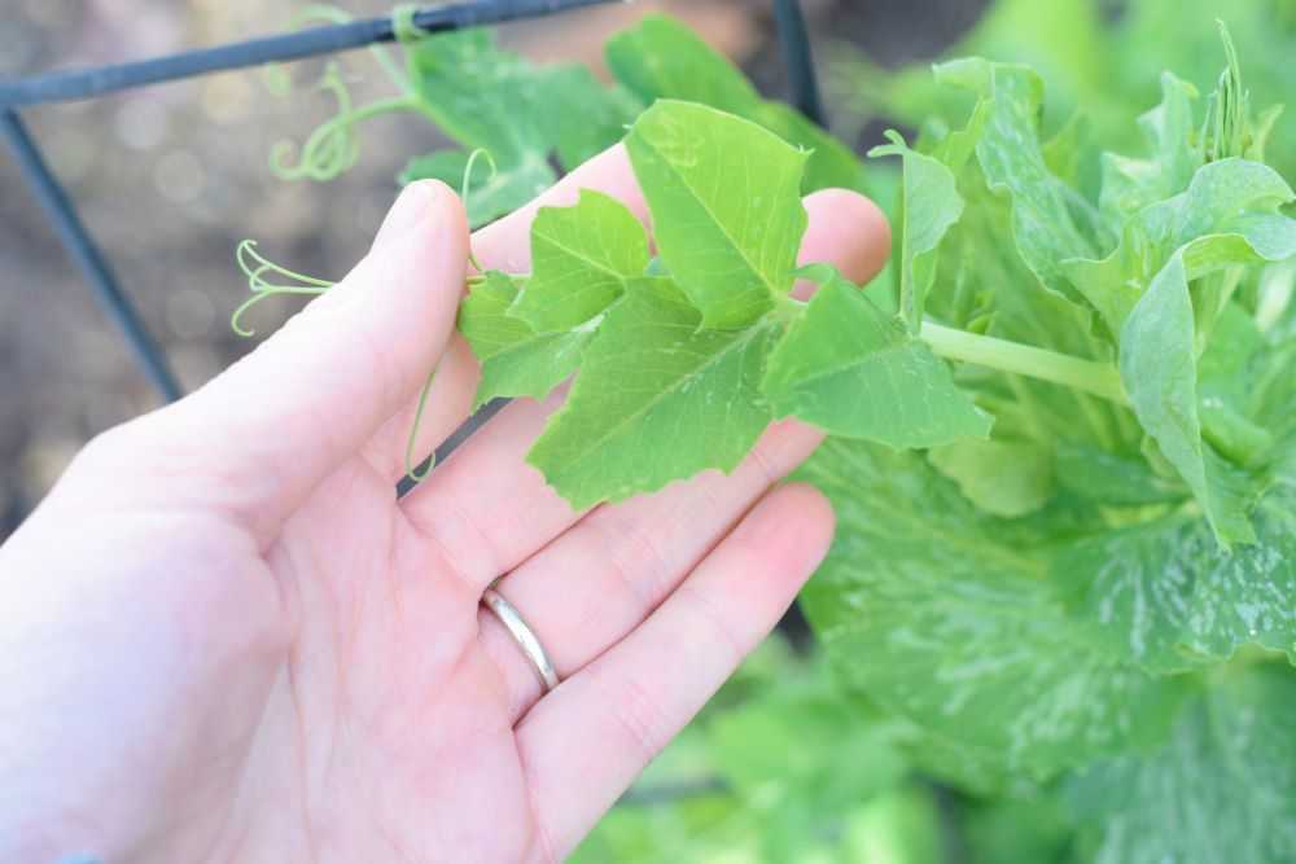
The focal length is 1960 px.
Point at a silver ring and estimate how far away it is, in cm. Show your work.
Position in the image: (522, 637)
Edges: (487, 588), (556, 685)
Size in the image = sqrt((556 - 487)^2 + (685 - 588)^2) = 119 px
True size ≈ 2.0 cm
Depth = focal length * true size / size in the image = 1960 * 2.0 / 119 = 32.9 cm
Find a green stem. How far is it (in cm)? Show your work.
Position in the image: (1025, 360)
Edges: (922, 334), (1124, 386)
Size in the image = sqrt((1124 - 922)^2 + (386 - 334)^2) = 209 px
True size ≈ 3.0 cm
Depth = focal length * true size / size in the image = 1960 * 3.0 / 209 = 28.1 cm
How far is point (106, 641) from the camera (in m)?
0.276
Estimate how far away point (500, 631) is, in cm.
32.3
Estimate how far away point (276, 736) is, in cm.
29.8
